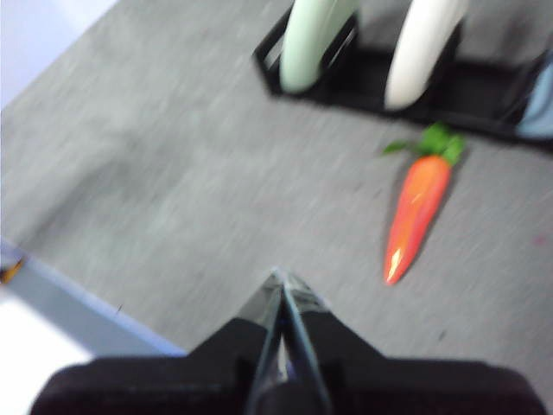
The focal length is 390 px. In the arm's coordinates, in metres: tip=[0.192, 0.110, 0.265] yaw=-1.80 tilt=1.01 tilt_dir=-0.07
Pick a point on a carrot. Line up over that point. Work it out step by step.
Carrot: pixel (441, 147)
Where the gripper would land: (349, 406)
Error right in the picture ≈ 0.123 m
Error up in the picture ≈ 0.239 m
Picture right, in the arm's axes = (cos(yaw), sin(yaw)) = (cos(-1.80), sin(-1.80)) = (-0.227, -0.974)
Picture up, in the arm's axes = (-sin(yaw), cos(yaw)) = (0.974, -0.227)
Move = error right × picture right + error up × picture up = 0.123 × (-0.227, -0.974) + 0.239 × (0.974, -0.227) = (0.205, -0.174) m
Target = tip + move = (0.192, 0.110) + (0.205, -0.174) = (0.397, -0.064) m
Distance to move = √(0.205² + (-0.174)²) = 0.269 m
Lined up before moving (within 0.02 m)? 0.269 ≥ 0.02, so no
